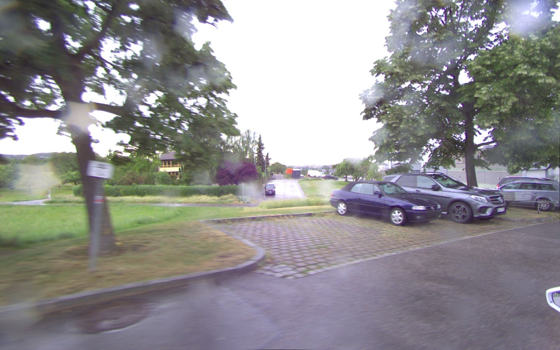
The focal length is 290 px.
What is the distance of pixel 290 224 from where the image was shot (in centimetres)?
883

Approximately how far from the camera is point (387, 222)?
9.53 meters

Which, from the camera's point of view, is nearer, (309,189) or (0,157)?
(0,157)

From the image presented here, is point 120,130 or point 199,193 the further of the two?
point 199,193

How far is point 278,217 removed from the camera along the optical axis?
1005cm

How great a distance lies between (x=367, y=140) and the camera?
46.3 ft

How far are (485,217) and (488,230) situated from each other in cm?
293

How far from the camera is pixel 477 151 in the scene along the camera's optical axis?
12.4 metres

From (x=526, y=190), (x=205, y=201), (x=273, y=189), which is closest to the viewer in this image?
(x=526, y=190)

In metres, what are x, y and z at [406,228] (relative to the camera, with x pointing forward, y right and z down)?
(8.44, 3.65, 1.45)

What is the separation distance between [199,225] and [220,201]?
32450 mm

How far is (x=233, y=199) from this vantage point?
40.1m

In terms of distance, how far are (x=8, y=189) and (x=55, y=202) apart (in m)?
42.5

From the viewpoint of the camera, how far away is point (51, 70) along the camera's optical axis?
12.5 feet

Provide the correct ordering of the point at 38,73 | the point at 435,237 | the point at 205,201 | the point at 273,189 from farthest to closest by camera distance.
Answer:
the point at 273,189
the point at 205,201
the point at 435,237
the point at 38,73

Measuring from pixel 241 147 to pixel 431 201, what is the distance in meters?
49.1

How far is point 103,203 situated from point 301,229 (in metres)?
4.85

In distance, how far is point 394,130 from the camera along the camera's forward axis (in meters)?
11.4

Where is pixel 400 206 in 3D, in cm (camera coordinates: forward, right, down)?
(920, 380, 90)

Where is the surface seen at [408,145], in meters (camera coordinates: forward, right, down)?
(11.33, 5.00, -1.19)

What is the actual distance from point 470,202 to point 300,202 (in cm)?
1460

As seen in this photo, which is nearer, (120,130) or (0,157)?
(120,130)

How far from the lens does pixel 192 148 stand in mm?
6405
